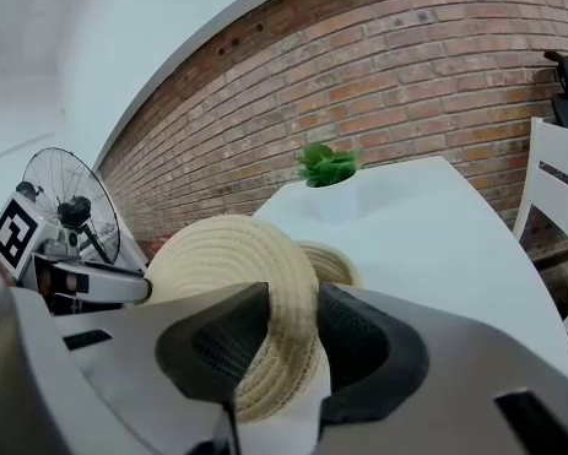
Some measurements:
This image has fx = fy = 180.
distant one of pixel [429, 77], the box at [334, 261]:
pixel [429, 77]
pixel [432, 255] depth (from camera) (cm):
22.4
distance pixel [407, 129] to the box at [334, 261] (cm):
56.8
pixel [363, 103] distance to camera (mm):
487
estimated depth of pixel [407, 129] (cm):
47.6
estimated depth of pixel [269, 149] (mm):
715
